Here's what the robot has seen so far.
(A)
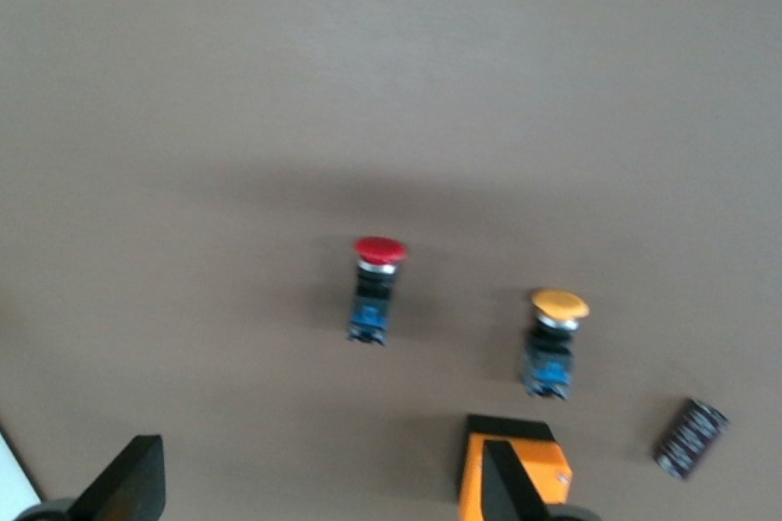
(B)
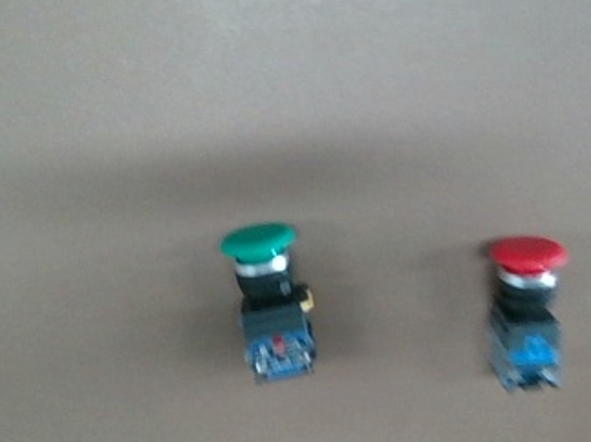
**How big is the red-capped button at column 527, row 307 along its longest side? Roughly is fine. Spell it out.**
eight centimetres

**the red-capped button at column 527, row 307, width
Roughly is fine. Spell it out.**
three centimetres

